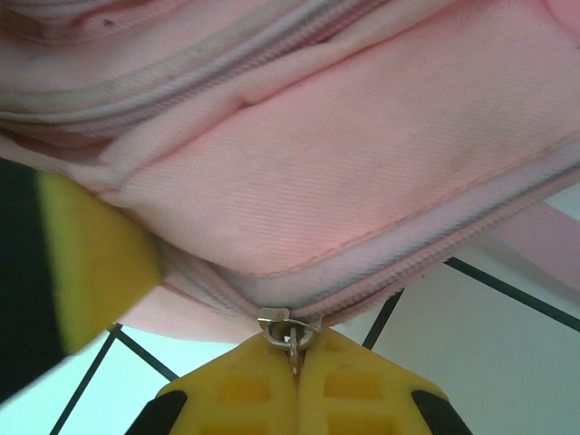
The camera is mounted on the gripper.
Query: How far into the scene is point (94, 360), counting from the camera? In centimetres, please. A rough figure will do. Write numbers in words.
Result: sixteen centimetres
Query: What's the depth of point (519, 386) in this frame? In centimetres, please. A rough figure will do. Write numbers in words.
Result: twelve centimetres
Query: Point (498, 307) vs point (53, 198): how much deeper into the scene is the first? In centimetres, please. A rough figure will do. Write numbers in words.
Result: six centimetres
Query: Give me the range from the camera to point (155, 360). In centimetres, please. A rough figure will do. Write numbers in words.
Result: sixteen centimetres
